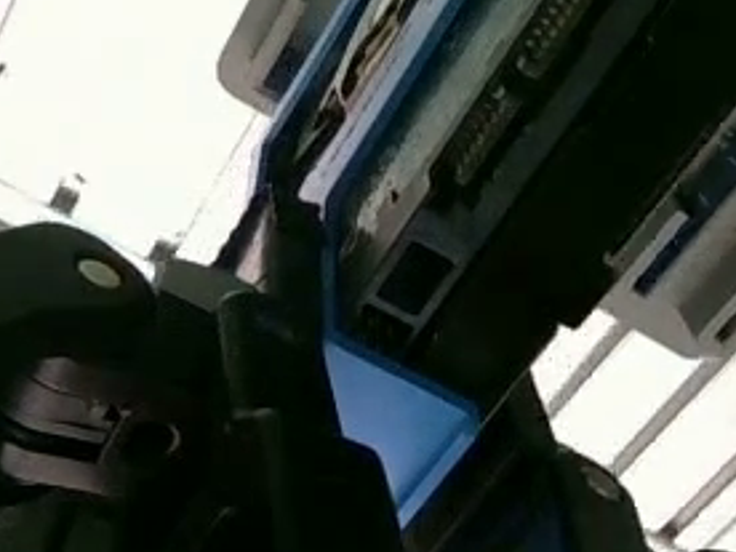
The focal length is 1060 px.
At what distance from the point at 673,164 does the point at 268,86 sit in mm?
254

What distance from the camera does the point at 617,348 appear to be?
1.326 ft

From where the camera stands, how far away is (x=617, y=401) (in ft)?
1.359

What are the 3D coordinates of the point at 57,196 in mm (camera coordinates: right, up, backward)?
(-113, 29, -382)

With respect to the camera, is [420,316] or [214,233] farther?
[214,233]

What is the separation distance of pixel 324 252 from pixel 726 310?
0.853 ft

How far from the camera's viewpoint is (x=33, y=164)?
0.373 metres

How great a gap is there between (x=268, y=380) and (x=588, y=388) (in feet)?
1.064

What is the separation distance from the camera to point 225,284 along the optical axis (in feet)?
0.405

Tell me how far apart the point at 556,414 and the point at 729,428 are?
68 millimetres

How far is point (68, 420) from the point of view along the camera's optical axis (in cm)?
10.4

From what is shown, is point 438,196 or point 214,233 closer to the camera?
point 438,196

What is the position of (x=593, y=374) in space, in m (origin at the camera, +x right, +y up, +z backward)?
(0.086, -0.038, -0.410)

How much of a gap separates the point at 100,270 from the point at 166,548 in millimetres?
30

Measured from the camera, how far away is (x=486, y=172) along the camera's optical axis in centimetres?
11.3

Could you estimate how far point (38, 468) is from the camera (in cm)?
10.2

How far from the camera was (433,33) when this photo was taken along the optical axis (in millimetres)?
139

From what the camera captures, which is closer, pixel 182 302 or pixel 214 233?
pixel 182 302

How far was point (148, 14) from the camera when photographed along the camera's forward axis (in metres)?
0.351

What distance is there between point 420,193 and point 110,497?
0.150ft

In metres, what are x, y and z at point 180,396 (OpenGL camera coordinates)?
(-0.019, -0.012, -0.106)
